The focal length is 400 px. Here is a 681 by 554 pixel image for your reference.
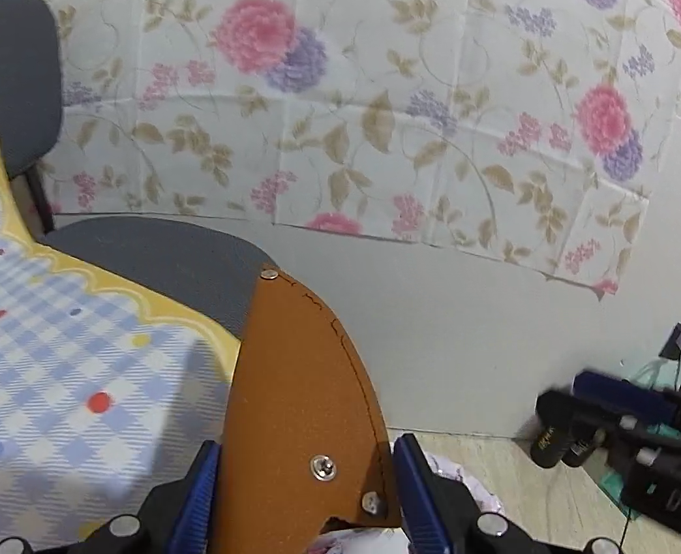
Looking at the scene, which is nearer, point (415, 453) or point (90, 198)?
point (415, 453)

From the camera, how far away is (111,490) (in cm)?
15.4

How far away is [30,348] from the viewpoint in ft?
0.71

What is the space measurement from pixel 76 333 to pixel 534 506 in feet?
2.75

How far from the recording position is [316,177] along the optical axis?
550 millimetres

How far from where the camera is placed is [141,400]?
0.20 metres

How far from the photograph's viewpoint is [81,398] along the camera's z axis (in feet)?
0.61

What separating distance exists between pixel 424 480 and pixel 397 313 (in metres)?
0.57

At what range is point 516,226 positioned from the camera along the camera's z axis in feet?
1.88

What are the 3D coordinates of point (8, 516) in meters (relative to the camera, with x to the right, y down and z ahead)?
(-0.156, 0.104, 0.114)

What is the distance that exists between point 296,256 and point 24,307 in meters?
0.40

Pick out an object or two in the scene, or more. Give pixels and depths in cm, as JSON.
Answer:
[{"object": "flat orange-brown board", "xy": [302, 408], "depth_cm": 12.0}]

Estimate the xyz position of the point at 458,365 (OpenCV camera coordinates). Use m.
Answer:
(0.218, 0.156, 0.705)

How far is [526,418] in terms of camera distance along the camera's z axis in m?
0.77

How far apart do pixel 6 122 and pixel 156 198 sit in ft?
0.88

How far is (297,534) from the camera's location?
0.274ft

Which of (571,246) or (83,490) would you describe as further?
(571,246)

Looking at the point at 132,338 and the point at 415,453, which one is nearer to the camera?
the point at 415,453
